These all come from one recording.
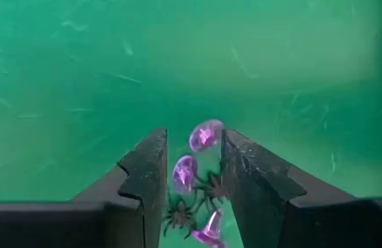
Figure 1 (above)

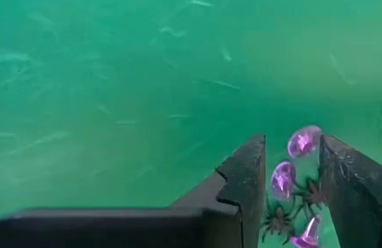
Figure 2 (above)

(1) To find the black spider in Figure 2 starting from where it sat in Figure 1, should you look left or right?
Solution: right
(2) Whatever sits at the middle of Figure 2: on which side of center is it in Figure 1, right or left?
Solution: left
